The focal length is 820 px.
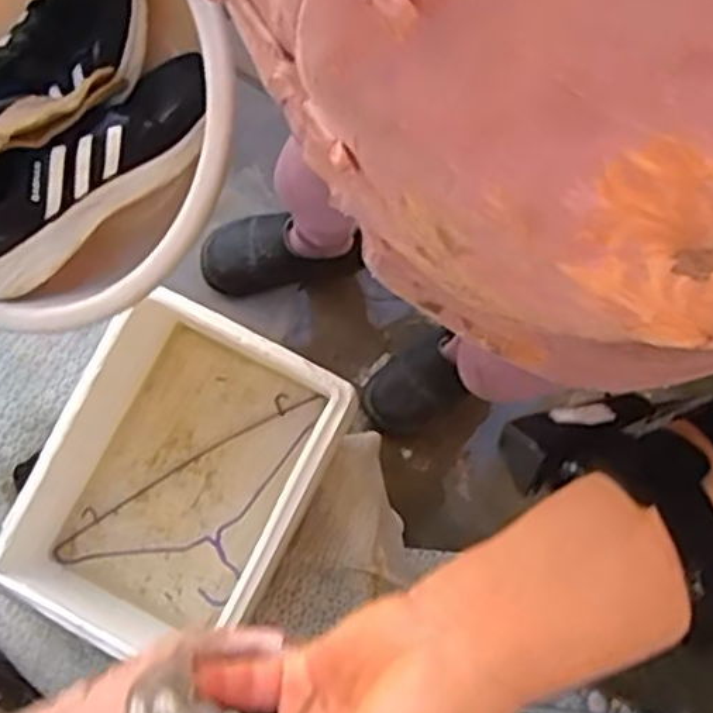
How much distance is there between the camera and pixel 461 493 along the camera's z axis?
1236mm

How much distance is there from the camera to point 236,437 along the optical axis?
1060mm

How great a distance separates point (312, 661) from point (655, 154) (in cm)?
23.4

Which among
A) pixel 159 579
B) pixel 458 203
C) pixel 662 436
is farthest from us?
pixel 159 579

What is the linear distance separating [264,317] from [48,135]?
2.379 feet

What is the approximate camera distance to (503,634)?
295 mm

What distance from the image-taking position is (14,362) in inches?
44.37

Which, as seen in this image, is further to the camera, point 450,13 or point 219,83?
point 219,83

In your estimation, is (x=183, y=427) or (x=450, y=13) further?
(x=183, y=427)

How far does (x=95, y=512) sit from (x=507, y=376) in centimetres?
56.3

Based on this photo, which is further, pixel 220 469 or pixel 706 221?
pixel 220 469

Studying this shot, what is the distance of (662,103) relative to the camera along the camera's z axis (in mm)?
180

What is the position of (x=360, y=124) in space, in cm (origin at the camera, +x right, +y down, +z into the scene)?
(0.1, -6.8, 24.3)

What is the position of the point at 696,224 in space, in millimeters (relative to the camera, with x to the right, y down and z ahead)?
(79, -30, 194)

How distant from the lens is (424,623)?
0.303 m

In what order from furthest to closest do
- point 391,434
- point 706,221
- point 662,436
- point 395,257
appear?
1. point 391,434
2. point 395,257
3. point 662,436
4. point 706,221

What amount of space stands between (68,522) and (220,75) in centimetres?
67.8

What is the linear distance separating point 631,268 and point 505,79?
0.193 feet

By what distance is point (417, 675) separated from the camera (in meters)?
0.288

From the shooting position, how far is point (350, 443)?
44.43 inches

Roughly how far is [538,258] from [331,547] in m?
0.877

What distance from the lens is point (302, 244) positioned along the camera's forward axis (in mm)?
1255

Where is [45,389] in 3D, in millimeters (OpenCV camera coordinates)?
(-431, 46, 1125)
